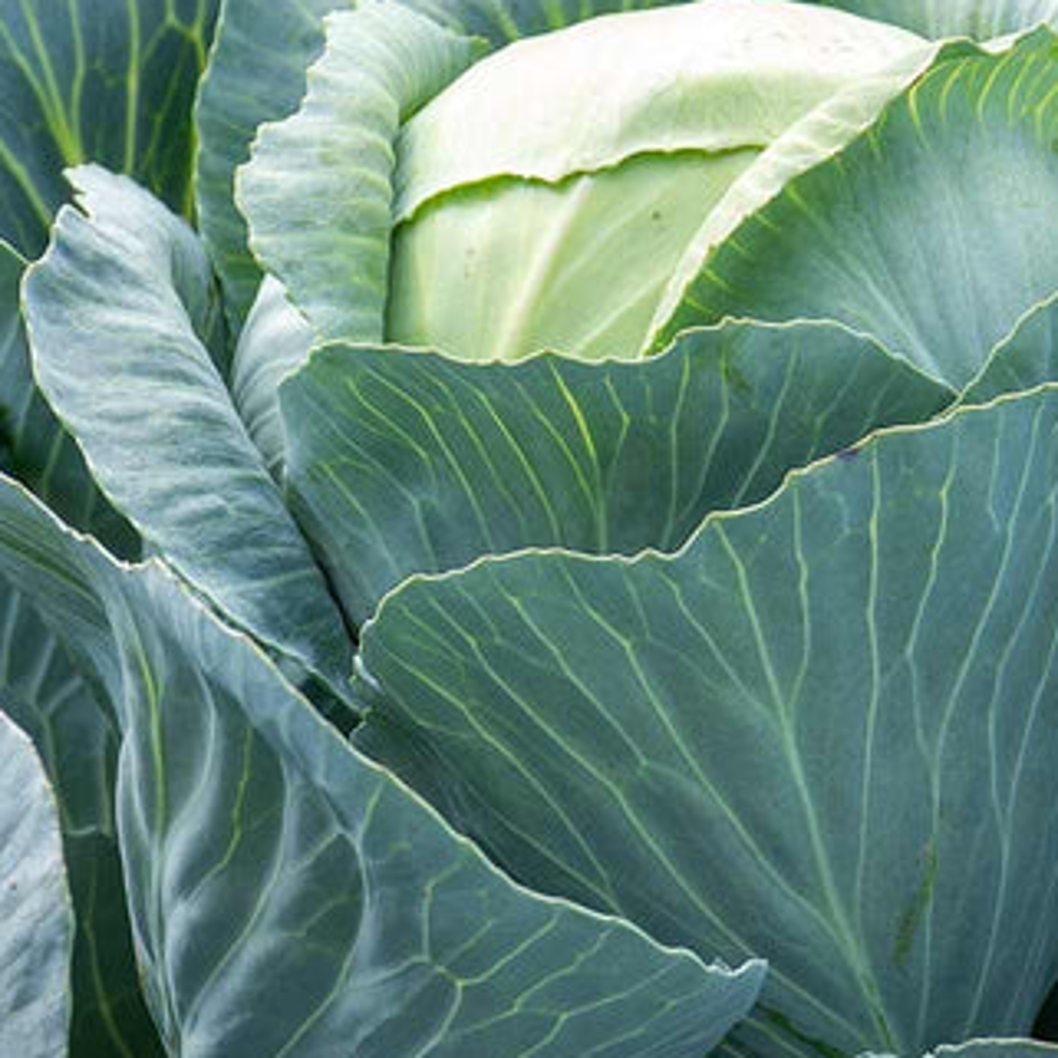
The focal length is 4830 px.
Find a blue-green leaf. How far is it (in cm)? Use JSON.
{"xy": [878, 716], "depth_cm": 84.7}
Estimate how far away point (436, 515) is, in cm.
86.5
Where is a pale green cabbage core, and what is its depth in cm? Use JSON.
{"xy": [611, 166], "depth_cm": 87.8}
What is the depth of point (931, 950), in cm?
87.9
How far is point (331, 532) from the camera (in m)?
0.877
